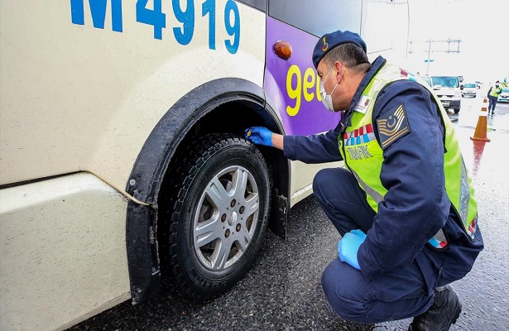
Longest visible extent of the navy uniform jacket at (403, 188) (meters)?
At its longest, the navy uniform jacket at (403, 188) measures roughly 0.68 m.
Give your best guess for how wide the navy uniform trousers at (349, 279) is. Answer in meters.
The navy uniform trousers at (349, 279) is roughly 0.36 m across.
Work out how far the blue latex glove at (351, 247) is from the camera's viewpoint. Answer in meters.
From the viewpoint of this photo, the blue latex glove at (351, 247) is 1.47 m away.
